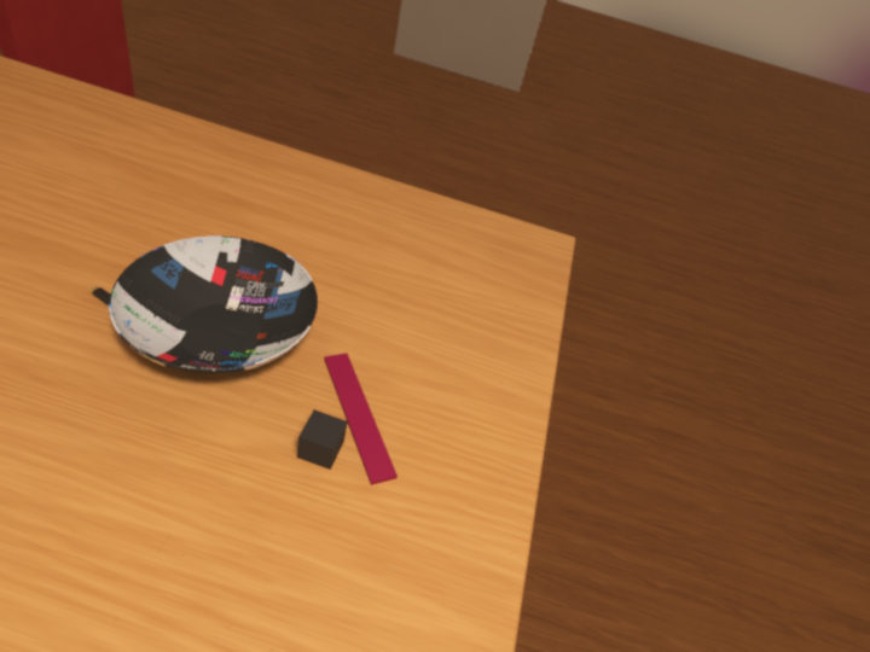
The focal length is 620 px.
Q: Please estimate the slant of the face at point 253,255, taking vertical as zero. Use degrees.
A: 39
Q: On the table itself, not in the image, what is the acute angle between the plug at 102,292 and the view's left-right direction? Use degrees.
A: 33
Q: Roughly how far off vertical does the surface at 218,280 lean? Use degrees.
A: 54
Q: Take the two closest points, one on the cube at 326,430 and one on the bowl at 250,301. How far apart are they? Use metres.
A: 0.054
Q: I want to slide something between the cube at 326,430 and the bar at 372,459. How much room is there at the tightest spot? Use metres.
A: 0.009
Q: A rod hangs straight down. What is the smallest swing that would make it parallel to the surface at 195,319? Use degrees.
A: 89
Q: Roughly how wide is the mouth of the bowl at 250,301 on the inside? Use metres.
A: 0.172
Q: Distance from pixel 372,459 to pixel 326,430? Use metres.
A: 0.048
